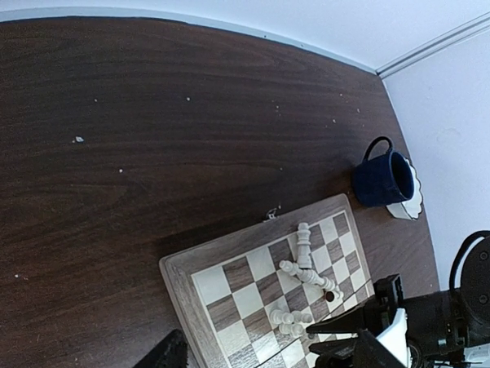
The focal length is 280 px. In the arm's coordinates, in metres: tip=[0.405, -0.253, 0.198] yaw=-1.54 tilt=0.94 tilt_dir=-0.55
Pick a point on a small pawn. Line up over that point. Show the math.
Small pawn: at (278, 317)
Going straight down, the gripper lands at: (155, 307)
Error right in the picture ≈ 0.130 m
Error up in the picture ≈ -0.008 m
Picture right, in the arm's axes = (cos(yaw), sin(yaw)) = (cos(-1.54), sin(-1.54)) = (0.031, -1.000)
Picture up, in the arm's axes = (-sin(yaw), cos(yaw)) = (1.000, 0.031)
Move = error right * picture right + error up * picture up = 0.130 * (0.031, -1.000) + (-0.008) * (1.000, 0.031) = (-0.004, -0.130) m
Goal = tip + move = (0.405, -0.253) + (-0.004, -0.130) = (0.401, -0.383) m
Distance to move = sqrt((-0.004)^2 + (-0.130)^2) = 0.130 m
Lined up before moving (within 0.02 m)? 0.130 >= 0.02, so no
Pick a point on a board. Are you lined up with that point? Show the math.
Board: at (227, 281)
Going straight down, the gripper lands at: (155, 307)
Error right in the picture ≈ 0.066 m
Error up in the picture ≈ 0.030 m
Picture right, in the arm's axes = (cos(yaw), sin(yaw)) = (cos(-1.54), sin(-1.54)) = (0.031, -1.000)
Picture up, in the arm's axes = (-sin(yaw), cos(yaw)) = (1.000, 0.031)
Move = error right * picture right + error up * picture up = 0.066 * (0.031, -1.000) + 0.030 * (1.000, 0.031) = (0.032, -0.065) m
Goal = tip + move = (0.405, -0.253) + (0.032, -0.065) = (0.437, -0.318) m
Distance to move = sqrt(0.032^2 + (-0.065)^2) = 0.072 m
Lined up (within 0.02 m)? 0.072 >= 0.02, so no
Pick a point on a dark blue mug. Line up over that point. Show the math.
Dark blue mug: at (383, 179)
Going straight down, the gripper lands at: (155, 307)
Error right in the picture ≈ 0.311 m
Error up in the picture ≈ 0.190 m
Picture right, in the arm's axes = (cos(yaw), sin(yaw)) = (cos(-1.54), sin(-1.54)) = (0.031, -1.000)
Picture up, in the arm's axes = (-sin(yaw), cos(yaw)) = (1.000, 0.031)
Move = error right * picture right + error up * picture up = 0.311 * (0.031, -1.000) + 0.190 * (1.000, 0.031) = (0.200, -0.305) m
Goal = tip + move = (0.405, -0.253) + (0.200, -0.305) = (0.605, -0.558) m
Distance to move = sqrt(0.200^2 + (-0.305)^2) = 0.365 m
Lined up before moving (within 0.02 m)? 0.365 >= 0.02, so no
